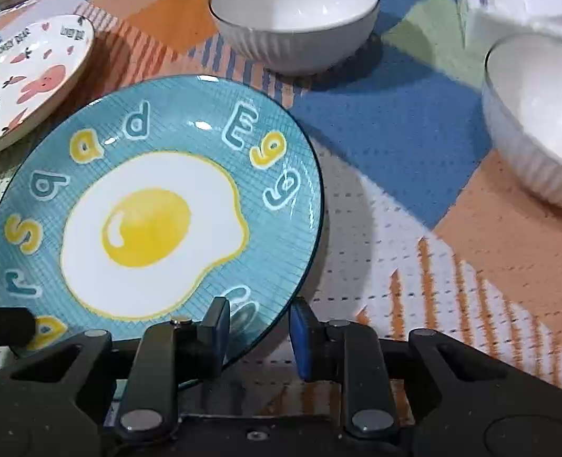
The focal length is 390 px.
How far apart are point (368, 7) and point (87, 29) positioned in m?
0.258

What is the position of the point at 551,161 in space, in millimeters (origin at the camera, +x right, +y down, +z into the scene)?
(130, -31, 152)

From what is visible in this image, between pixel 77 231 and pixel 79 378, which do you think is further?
pixel 77 231

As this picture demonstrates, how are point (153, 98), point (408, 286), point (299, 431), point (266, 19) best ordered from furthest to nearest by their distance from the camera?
1. point (266, 19)
2. point (153, 98)
3. point (408, 286)
4. point (299, 431)

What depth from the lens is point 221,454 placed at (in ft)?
0.167

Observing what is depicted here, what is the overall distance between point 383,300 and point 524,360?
84 mm

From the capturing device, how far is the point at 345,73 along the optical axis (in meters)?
0.274

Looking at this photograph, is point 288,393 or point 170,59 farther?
point 170,59

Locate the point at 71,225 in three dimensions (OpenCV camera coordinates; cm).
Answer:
(-13.2, -0.1, 22.2)

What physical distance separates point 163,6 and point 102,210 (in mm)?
269

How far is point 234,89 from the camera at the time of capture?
0.747ft

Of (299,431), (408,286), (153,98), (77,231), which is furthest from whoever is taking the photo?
(153,98)

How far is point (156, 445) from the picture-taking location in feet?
0.169

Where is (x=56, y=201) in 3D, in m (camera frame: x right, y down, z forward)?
(-0.147, -0.017, 0.227)

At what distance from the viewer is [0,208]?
0.200m

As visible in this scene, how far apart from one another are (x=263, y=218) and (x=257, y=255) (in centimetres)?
2.2

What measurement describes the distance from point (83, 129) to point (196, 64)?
11.2cm

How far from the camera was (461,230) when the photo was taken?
20.3 centimetres

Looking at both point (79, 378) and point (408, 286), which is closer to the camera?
point (79, 378)

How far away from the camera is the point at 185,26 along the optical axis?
1.093ft

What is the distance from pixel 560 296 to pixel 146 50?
14.71 inches

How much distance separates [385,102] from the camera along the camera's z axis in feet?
0.839

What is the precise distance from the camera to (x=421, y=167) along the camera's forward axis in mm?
227
